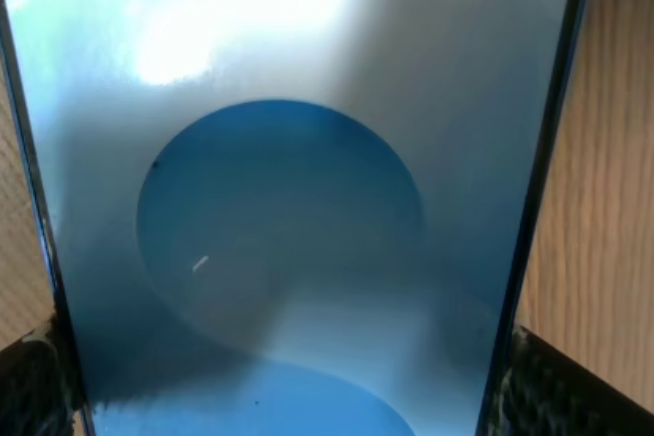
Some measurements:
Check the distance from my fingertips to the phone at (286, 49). about 5.7 cm
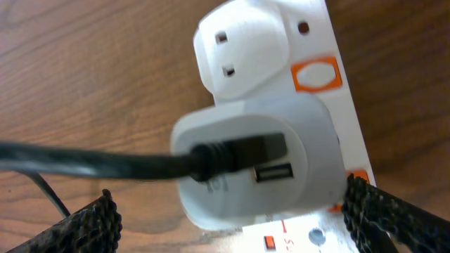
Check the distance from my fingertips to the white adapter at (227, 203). about 1.2 cm
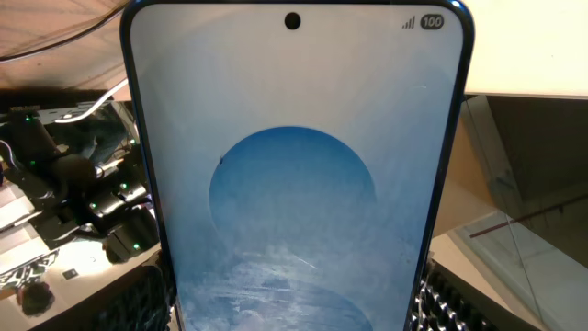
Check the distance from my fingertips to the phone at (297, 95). about 5.6 cm
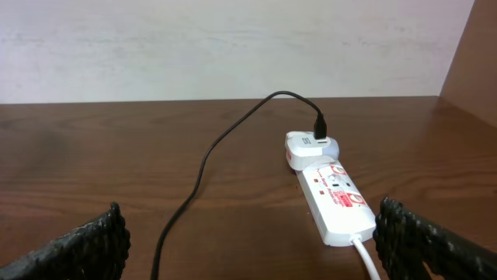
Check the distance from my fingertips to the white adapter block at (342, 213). about 21.4 cm
